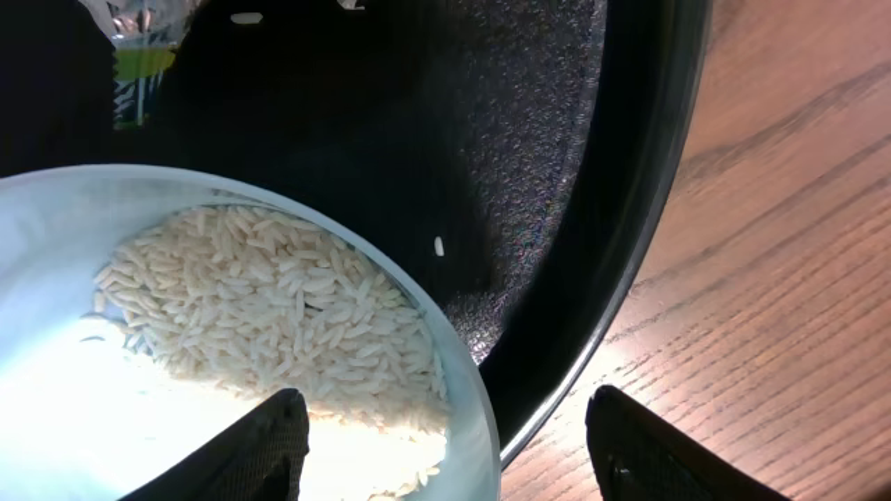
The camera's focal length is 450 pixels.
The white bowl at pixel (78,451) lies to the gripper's left.
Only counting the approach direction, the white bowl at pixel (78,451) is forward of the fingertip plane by 0.7 centimeters.
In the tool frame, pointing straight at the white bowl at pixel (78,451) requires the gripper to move down.
